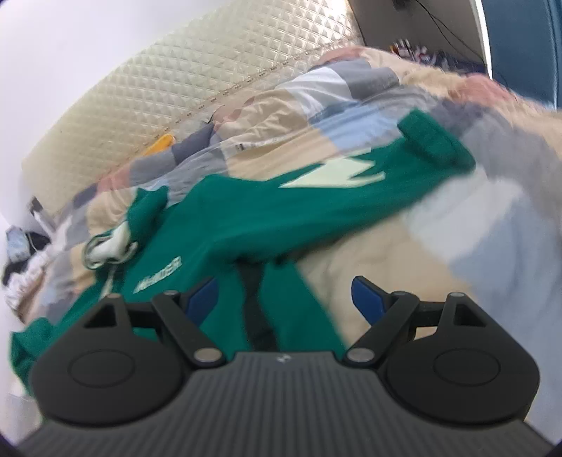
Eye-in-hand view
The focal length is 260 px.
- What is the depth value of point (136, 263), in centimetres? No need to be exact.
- 44 centimetres
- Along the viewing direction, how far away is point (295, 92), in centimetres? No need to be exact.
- 63 centimetres
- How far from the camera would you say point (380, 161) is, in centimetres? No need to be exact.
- 42 centimetres
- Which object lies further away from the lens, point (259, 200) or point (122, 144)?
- Point (122, 144)
